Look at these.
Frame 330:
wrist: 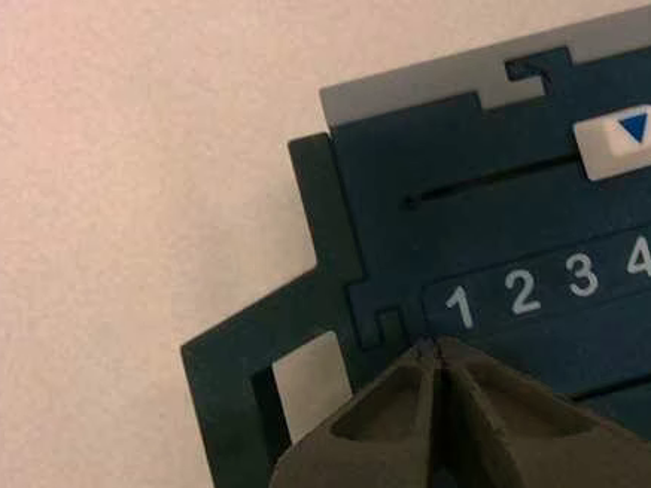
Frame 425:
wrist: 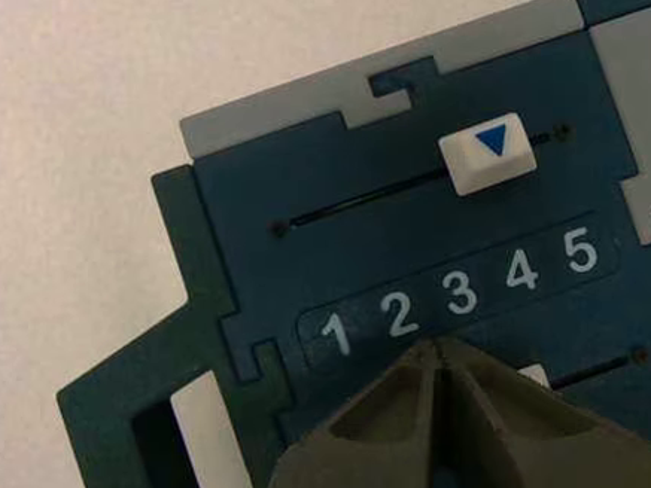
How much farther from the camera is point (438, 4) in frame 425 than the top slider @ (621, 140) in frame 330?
10.4 cm
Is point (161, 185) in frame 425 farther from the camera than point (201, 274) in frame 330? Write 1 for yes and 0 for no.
0
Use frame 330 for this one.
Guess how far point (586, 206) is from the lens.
about 14.9 cm
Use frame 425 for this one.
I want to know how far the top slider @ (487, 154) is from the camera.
about 13.3 cm
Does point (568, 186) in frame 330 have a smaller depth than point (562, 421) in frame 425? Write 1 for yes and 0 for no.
0
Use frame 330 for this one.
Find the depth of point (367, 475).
about 7.8 cm
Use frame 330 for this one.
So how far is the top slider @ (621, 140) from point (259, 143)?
about 14.6 cm
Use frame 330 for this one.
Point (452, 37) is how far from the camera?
about 24.5 cm
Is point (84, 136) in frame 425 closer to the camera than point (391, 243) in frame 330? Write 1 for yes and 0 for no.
0
